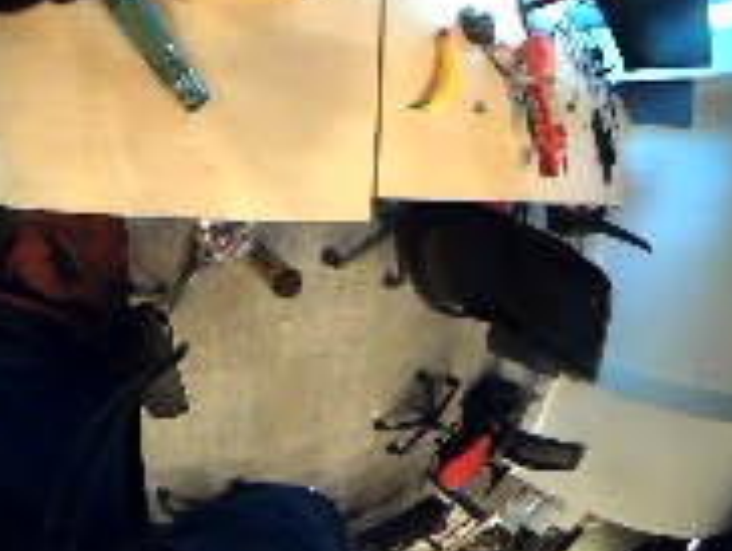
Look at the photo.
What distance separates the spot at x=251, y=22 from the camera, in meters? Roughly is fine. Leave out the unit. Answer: 0.25
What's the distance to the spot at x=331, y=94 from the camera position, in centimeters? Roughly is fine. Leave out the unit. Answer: 33
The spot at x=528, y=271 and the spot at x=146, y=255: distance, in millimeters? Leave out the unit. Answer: 1002
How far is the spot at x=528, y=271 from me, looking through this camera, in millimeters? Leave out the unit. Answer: 707
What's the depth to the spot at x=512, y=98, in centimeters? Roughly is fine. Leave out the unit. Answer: 55
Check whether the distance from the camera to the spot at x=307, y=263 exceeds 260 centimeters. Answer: nope
